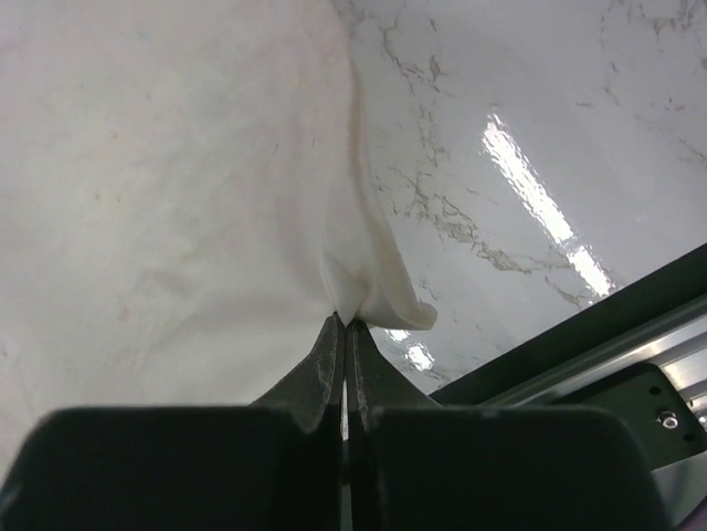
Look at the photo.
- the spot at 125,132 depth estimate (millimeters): 296
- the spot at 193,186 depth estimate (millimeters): 298
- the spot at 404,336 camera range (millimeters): 301
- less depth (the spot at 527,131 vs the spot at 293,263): spot at 527,131
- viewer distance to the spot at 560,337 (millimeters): 278
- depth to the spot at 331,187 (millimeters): 270
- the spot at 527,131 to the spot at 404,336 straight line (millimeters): 152
